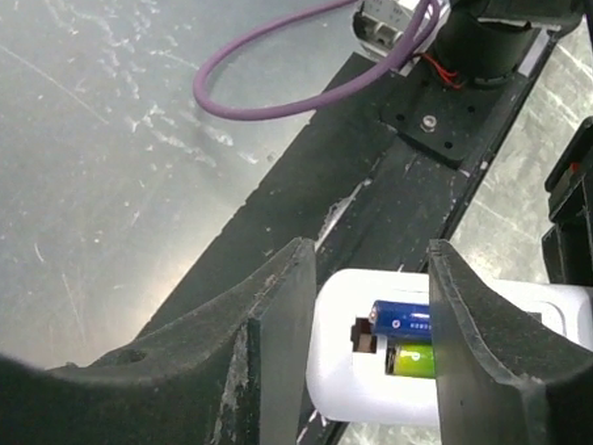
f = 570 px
Prompt: Depth reading at the surface at (169, 252)? Tell me briefly.
Response: It's roughly 360 millimetres from the lens.

Prompt: As seen in the photo, which lies farther from the camera: the surface at (315, 0) or the surface at (345, 330)? Tell me briefly.
Response: I think the surface at (315, 0).

Prompt: i need the depth for the surface at (238, 244)
Tell me briefly.
Response: Close to 362 millimetres.

Prompt: Would the surface at (222, 368) be more than 120 millimetres from the camera in this shot?
Response: no

Prompt: Out of the surface at (535, 356) and the surface at (314, 19), which is closer in? Tell me briefly.
Response: The surface at (535, 356) is nearer the lens.

